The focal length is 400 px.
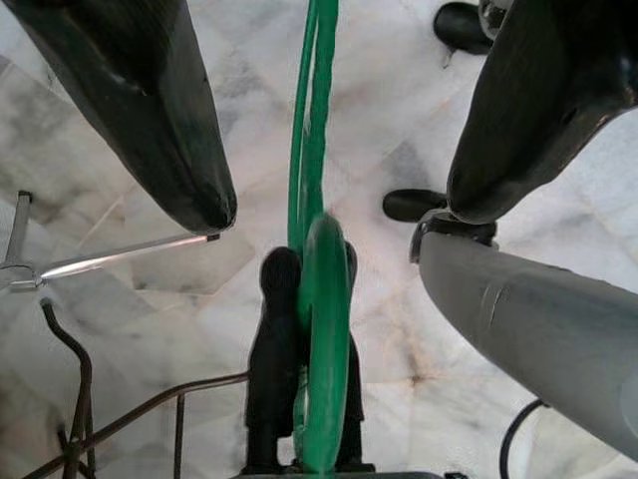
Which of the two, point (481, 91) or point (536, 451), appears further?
point (536, 451)

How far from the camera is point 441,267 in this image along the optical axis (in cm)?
36.0

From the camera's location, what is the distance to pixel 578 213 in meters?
0.771

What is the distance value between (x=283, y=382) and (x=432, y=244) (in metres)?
0.310

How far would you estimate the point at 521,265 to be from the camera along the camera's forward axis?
28.5cm

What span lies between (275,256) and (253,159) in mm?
707

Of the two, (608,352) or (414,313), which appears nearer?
(608,352)

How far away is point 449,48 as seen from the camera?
0.679 meters

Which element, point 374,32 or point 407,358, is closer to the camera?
point 374,32

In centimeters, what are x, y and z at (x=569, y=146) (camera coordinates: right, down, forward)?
(4.5, -1.8, 7.0)

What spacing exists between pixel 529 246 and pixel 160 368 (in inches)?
36.66

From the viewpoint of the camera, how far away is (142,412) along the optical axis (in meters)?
0.814

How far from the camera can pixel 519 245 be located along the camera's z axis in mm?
807

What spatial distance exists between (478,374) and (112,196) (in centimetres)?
94.1

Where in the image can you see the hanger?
[311,150]

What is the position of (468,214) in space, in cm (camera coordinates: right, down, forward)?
(3.9, -0.9, 10.1)

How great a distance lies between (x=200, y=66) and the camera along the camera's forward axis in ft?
0.256

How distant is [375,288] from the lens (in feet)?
2.865
